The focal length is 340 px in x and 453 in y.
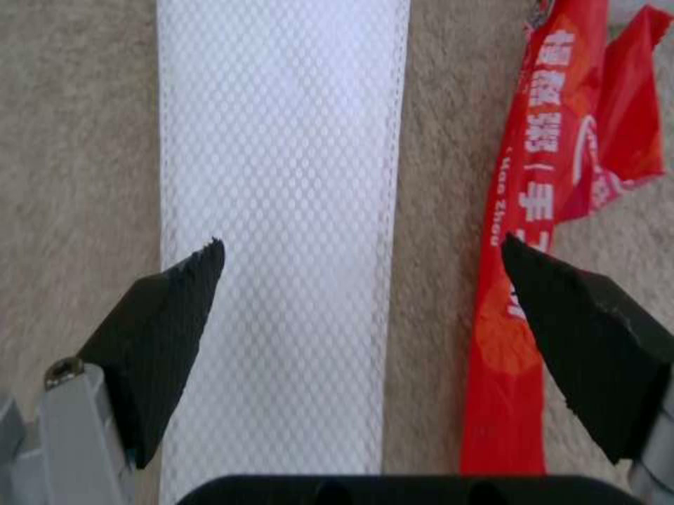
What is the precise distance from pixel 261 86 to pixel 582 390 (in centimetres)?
15.6

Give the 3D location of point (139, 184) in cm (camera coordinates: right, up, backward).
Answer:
(-9.0, 2.4, -15.4)

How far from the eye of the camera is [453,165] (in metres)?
0.18

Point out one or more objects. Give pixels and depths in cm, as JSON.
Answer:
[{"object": "slipper", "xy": [281, 176], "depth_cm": 16.5}, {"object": "red wrapper", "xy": [555, 176], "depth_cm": 14.7}]

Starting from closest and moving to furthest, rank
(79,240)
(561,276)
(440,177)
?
1. (561,276)
2. (79,240)
3. (440,177)

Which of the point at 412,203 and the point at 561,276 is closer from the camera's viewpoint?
the point at 561,276

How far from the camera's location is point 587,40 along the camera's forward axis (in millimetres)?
154

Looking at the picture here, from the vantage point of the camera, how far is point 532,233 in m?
0.15

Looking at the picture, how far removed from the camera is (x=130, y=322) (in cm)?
7.8

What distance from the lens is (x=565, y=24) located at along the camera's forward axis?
0.510 feet

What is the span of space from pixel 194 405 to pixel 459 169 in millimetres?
155

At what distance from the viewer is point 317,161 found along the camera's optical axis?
16.9cm

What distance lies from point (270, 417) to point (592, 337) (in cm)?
12.3

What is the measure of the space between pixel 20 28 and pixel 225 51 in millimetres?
86

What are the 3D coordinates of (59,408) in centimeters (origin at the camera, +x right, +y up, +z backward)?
(-5.0, -2.1, -6.1)

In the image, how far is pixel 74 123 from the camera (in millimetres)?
152

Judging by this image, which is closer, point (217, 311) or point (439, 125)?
point (217, 311)

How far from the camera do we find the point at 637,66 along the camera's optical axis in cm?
16.6
